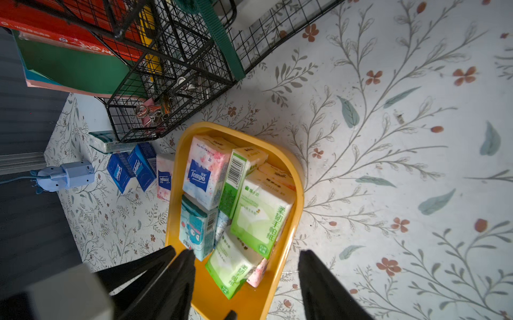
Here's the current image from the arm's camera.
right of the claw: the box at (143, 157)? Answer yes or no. No
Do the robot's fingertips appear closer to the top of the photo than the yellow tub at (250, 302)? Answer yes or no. Yes
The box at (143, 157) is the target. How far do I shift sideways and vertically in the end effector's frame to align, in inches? Left 7.9 inches and down 2.6 inches
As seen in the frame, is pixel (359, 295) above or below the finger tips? Below
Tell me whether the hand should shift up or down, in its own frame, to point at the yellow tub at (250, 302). Down
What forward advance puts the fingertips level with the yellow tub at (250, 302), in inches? 3.1 inches
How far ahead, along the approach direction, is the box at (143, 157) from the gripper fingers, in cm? 24.0 centimeters
